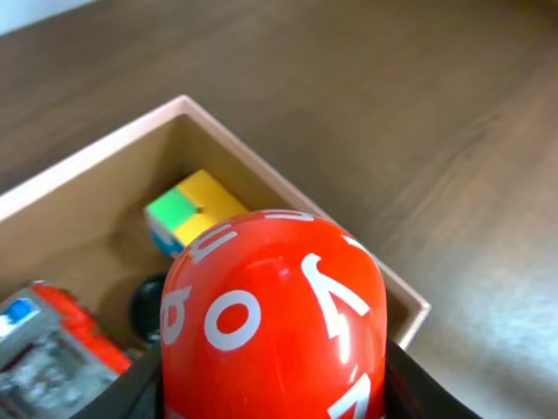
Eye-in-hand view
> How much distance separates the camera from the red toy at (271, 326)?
around 6.6 cm
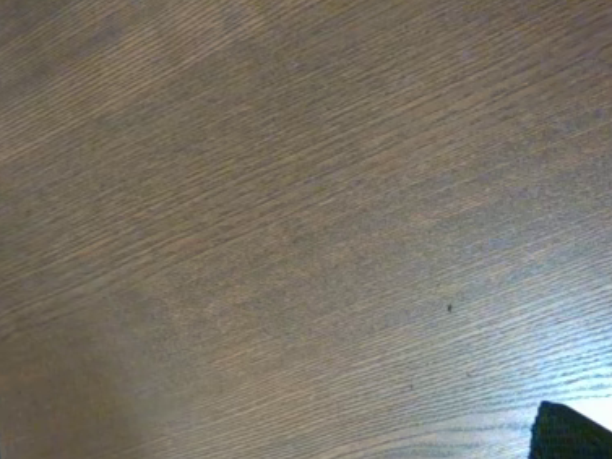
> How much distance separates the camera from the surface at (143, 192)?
around 32.2 cm
